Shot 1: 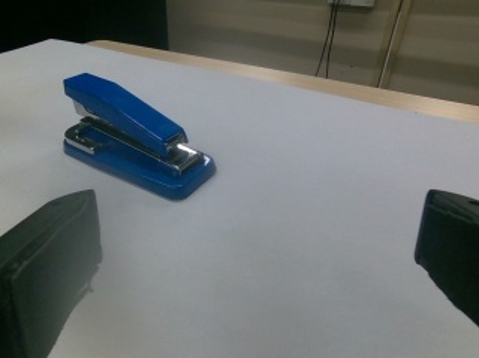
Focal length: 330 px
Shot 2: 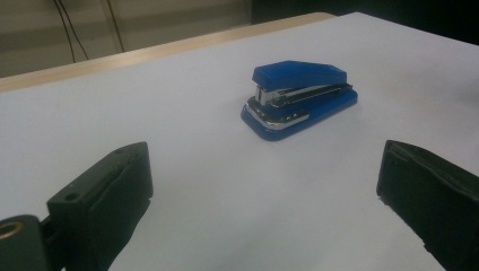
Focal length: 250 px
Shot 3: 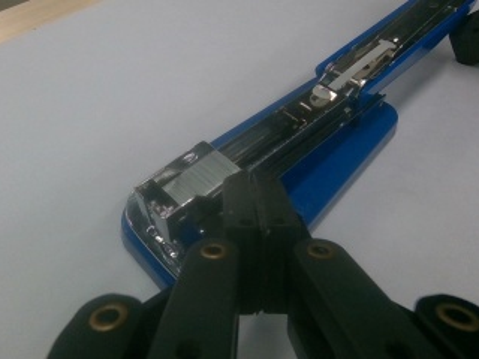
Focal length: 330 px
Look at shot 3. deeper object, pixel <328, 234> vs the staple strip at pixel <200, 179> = pixel <328, 234>
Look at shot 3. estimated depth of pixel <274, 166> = 4.5 in
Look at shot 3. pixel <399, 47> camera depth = 6.1 in
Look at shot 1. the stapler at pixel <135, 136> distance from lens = 9.1 in
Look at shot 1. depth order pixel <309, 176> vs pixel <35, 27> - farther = pixel <35, 27>
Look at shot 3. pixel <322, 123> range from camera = 5.1 in
